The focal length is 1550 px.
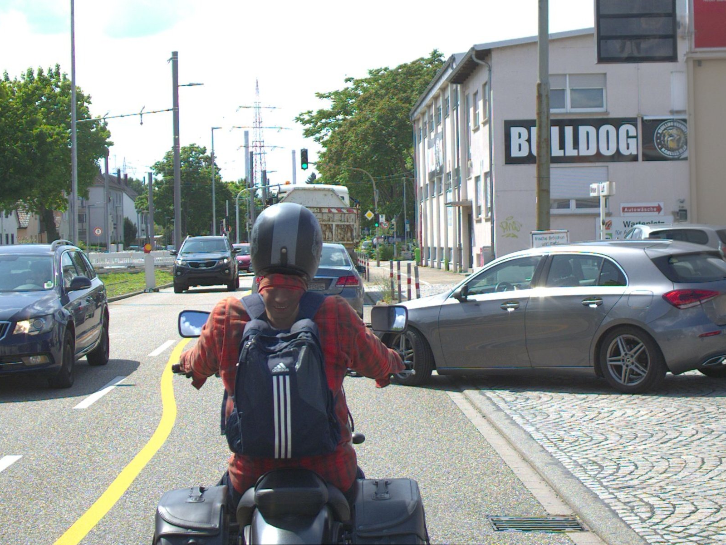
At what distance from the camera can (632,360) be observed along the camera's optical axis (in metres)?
14.5

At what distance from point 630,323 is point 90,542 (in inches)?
287

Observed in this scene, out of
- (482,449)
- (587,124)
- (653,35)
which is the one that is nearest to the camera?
(482,449)

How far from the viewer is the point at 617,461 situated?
10.5 meters

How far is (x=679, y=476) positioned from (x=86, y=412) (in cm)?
597

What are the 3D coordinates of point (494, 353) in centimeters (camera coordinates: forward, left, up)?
(1543, -131, -79)

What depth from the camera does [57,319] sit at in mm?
15782

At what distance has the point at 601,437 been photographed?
11635 mm

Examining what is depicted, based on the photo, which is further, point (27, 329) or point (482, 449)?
point (27, 329)

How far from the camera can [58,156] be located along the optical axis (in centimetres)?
7439

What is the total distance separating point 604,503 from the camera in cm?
907

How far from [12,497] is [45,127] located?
2668 inches

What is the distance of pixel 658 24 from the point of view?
1006 inches

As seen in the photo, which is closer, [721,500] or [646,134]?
[721,500]

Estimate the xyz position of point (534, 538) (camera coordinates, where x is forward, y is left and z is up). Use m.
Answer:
(8.22, -0.90, -1.39)

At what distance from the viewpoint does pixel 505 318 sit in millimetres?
15356

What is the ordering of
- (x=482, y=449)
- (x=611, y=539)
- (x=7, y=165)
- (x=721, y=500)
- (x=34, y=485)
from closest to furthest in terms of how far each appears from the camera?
(x=611, y=539) < (x=721, y=500) < (x=34, y=485) < (x=482, y=449) < (x=7, y=165)

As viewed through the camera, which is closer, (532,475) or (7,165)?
(532,475)

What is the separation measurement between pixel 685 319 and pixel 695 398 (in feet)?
2.35

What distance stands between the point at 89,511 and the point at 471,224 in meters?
55.1

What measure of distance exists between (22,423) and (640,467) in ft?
18.1

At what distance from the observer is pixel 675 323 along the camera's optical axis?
14.1 m

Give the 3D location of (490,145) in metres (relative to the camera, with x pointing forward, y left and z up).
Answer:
(55.26, -4.51, 4.49)
